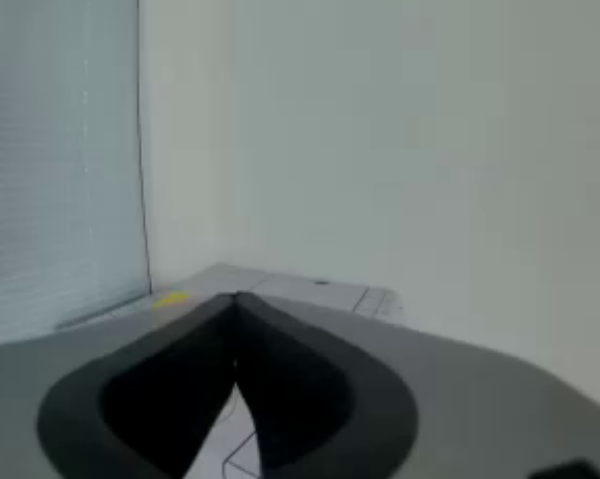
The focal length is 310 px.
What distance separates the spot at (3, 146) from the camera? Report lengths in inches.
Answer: The z-distance from the camera to the spot at (3, 146) is 18.1 inches.
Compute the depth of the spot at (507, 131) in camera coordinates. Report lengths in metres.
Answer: From where the picture was taken, the spot at (507, 131) is about 0.636 metres away.
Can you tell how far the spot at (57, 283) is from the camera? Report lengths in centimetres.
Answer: The camera sees the spot at (57, 283) at a depth of 62.7 centimetres.
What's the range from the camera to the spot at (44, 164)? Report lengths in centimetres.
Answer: From the lens, the spot at (44, 164) is about 55.1 centimetres away.
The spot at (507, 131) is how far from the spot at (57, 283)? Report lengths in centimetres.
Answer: From the spot at (57, 283) to the spot at (507, 131) it is 109.2 centimetres.
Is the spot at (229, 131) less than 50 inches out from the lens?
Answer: yes
